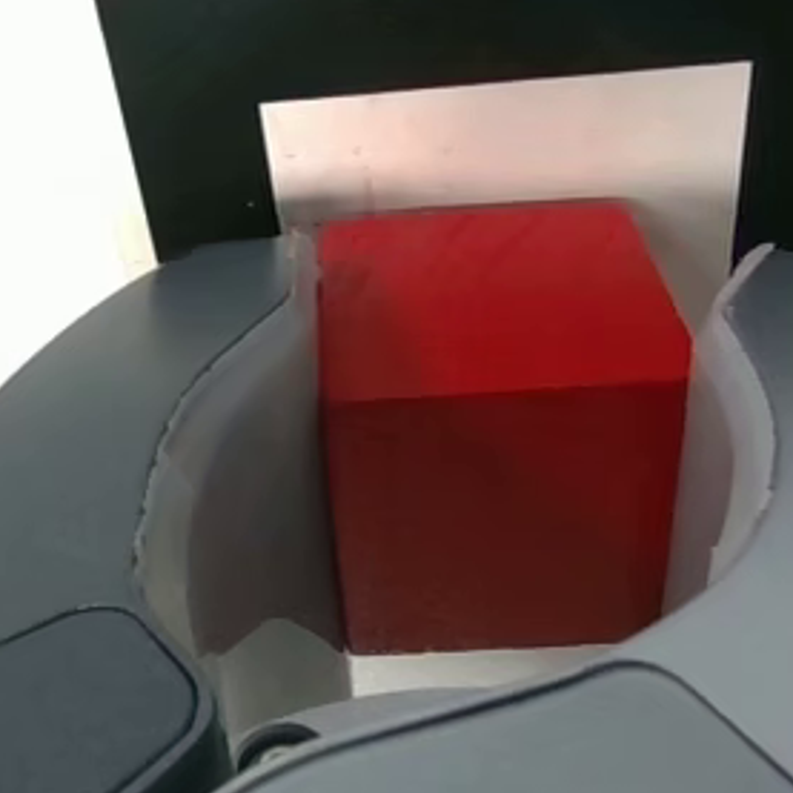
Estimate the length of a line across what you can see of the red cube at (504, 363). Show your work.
True span ≈ 5.5 cm
Opposite edges: (497, 208), (517, 648)
Span in pixels = sqrt((517 - 497)^2 + (648 - 208)^2) = 440 px
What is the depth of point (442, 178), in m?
0.148
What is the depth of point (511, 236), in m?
0.141
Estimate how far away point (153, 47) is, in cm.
14.0
